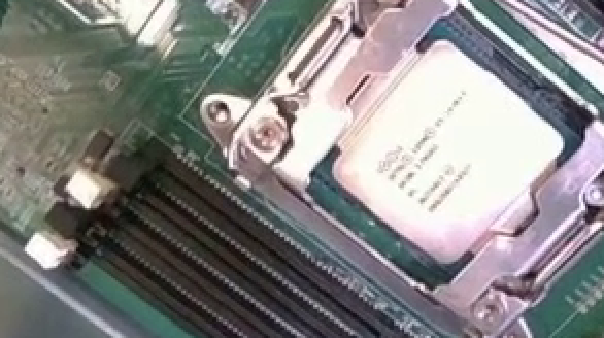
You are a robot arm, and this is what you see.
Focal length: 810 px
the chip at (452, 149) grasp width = 43 mm
